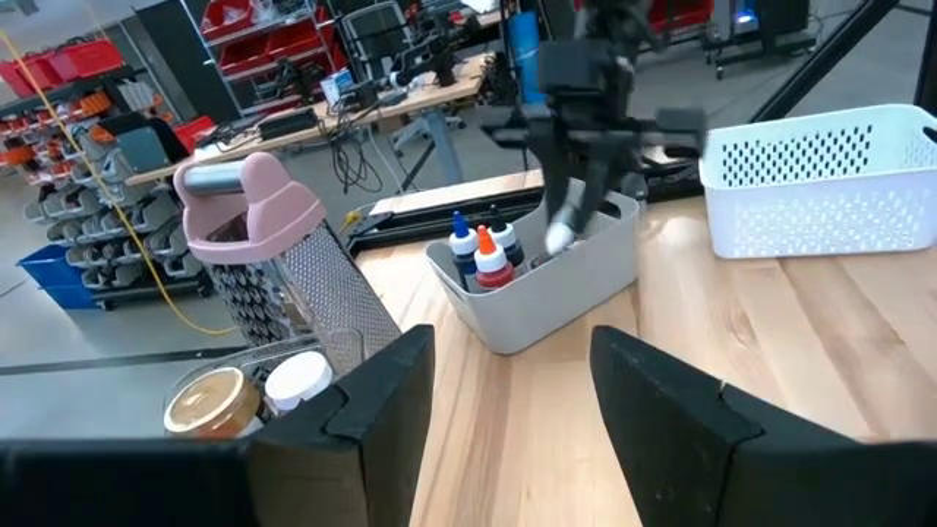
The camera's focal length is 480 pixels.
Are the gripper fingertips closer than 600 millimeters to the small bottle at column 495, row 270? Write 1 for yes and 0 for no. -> 1
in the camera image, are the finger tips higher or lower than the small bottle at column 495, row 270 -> lower
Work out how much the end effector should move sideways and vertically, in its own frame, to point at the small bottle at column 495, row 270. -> right by 9 millimeters, then down by 90 millimeters
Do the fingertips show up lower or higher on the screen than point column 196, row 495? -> higher
